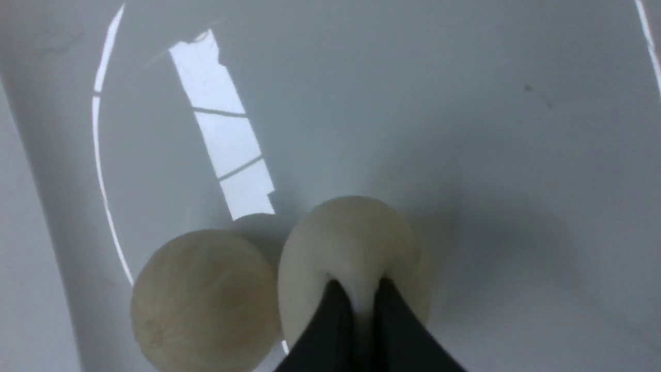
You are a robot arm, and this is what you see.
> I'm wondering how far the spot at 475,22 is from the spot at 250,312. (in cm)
about 12.3 centimetres
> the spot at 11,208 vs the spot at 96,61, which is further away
the spot at 11,208
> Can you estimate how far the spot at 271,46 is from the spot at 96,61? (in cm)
about 9.4 centimetres
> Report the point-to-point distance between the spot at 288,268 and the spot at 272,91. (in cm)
about 8.2 centimetres
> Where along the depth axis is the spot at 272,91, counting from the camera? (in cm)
about 18.6 centimetres
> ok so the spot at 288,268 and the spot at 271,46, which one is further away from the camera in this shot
the spot at 271,46
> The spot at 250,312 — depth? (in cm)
about 16.2 centimetres
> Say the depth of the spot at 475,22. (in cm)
about 15.5 centimetres
